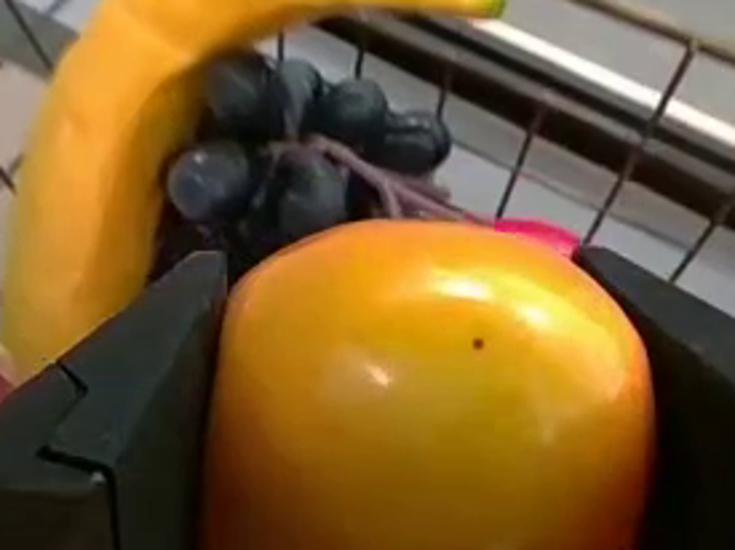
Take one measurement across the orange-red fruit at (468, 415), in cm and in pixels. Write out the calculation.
Real size ≈ 4.0 cm
Edges: (212, 415), (650, 415)
Size in the image = 650 − 212 = 438 px
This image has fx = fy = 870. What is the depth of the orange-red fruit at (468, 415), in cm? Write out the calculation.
Depth = focal length × real size ÷ size in the image = 870 × 4.0 ÷ 438 = 7.9 cm
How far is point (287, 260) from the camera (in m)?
0.087
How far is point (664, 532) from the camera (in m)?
0.082
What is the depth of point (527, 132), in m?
0.309
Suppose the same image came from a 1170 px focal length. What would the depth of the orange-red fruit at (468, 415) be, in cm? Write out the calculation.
Depth = focal length × real size ÷ size in the image = 1170 × 4.0 ÷ 438 = 10.7 cm
